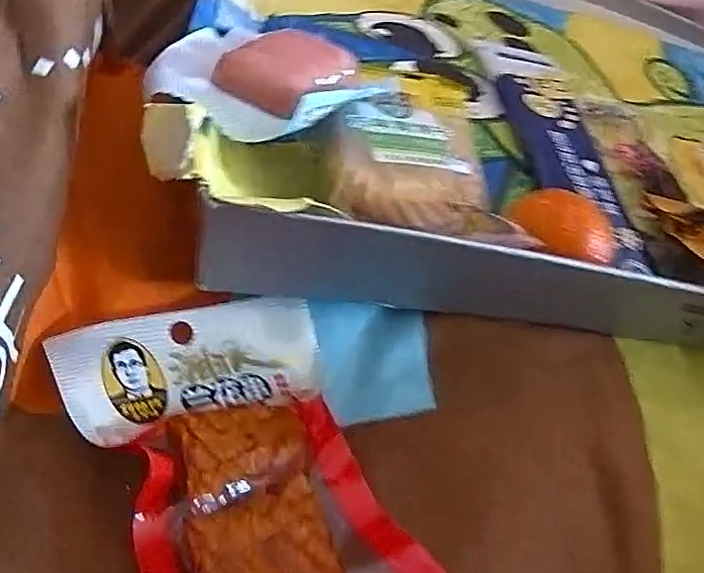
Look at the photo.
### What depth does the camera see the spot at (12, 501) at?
16.1 cm.

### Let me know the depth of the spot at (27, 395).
18.3 cm.

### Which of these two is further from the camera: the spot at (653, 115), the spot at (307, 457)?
The spot at (653, 115).

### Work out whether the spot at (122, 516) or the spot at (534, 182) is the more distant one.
The spot at (534, 182).

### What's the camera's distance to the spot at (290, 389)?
21.4 cm.

